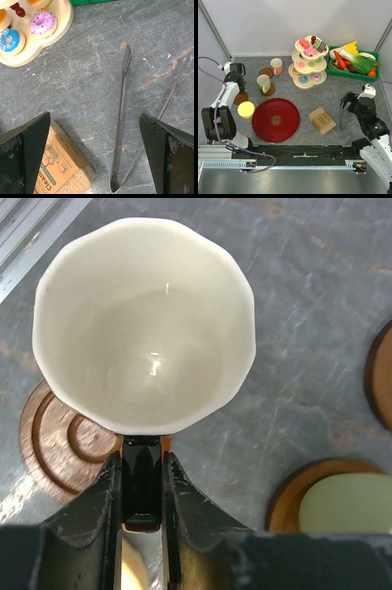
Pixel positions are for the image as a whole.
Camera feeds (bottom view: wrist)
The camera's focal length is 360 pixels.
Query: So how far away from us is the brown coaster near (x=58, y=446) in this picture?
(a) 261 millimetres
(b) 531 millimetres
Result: a
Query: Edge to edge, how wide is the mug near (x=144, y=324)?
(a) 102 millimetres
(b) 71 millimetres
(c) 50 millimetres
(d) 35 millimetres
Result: b
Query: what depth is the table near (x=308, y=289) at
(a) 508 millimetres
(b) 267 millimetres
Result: b
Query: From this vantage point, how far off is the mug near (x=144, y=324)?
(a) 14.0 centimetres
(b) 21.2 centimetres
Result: a
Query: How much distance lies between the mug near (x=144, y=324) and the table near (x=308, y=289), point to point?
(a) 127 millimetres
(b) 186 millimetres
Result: b
